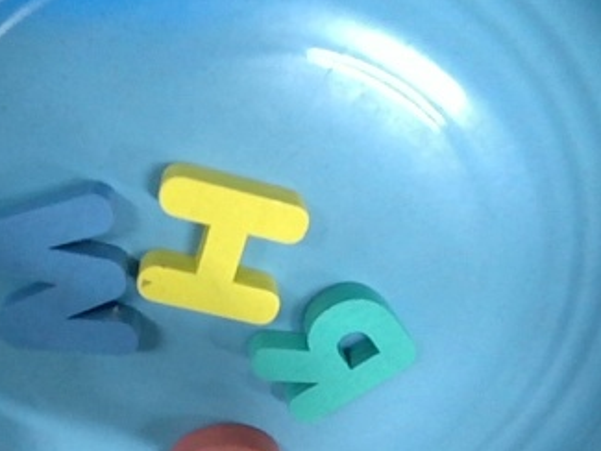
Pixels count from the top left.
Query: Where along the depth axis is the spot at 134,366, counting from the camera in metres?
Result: 0.162 m
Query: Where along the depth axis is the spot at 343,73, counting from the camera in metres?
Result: 0.143 m
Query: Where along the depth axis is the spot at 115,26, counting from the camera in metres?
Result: 0.132 m
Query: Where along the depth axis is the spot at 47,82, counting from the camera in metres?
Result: 0.134 m
